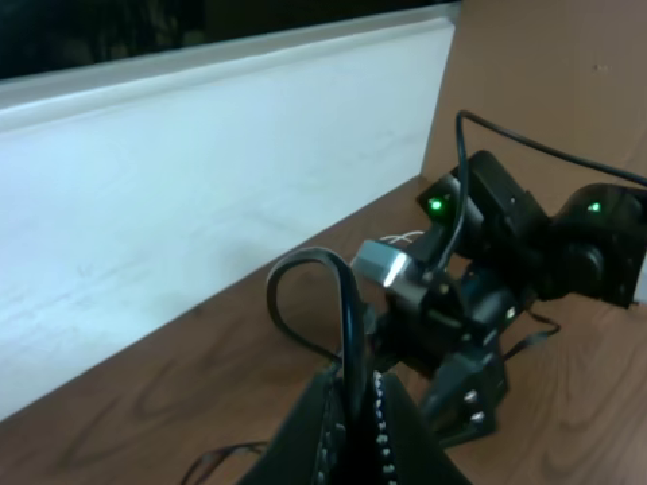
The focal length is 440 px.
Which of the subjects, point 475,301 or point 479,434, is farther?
point 475,301

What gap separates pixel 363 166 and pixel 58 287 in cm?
57.8

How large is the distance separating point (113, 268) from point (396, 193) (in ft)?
2.15

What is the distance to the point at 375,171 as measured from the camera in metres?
0.95

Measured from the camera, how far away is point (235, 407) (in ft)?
1.98

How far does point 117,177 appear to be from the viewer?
0.53 metres

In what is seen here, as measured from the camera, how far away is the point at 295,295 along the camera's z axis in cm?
76.9

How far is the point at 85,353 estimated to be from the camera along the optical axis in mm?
619

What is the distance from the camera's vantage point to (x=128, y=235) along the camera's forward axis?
0.58 meters

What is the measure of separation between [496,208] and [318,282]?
1.671 feet

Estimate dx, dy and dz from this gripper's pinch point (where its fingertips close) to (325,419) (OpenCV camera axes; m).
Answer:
(-0.006, -0.004, -0.020)

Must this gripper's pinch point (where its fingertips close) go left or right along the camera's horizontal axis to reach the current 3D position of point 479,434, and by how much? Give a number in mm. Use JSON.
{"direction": "right", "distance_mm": 98}

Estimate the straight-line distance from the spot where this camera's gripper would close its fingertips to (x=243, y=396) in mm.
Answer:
565

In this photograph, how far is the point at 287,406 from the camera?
0.61m

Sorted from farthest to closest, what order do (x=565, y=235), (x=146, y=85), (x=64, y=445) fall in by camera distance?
(x=64, y=445) → (x=146, y=85) → (x=565, y=235)

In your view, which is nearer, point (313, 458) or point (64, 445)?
point (313, 458)

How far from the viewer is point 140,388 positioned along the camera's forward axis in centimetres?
61.7

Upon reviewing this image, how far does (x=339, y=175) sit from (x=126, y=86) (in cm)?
44.3

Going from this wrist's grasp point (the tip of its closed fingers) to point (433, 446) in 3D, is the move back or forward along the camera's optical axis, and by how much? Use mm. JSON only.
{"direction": "back", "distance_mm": 32}

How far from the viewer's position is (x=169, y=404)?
602mm

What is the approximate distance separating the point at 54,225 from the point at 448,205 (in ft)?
1.40

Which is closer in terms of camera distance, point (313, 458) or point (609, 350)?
point (313, 458)

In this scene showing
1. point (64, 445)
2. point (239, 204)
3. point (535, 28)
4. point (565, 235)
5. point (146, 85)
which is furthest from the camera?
point (535, 28)

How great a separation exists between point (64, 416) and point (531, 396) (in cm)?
64.8

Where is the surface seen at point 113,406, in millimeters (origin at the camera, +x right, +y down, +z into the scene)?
(-275, 216, 596)

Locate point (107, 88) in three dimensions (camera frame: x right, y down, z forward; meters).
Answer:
(-0.226, -0.162, 0.474)

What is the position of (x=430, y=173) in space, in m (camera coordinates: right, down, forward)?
(0.270, -0.174, 1.083)
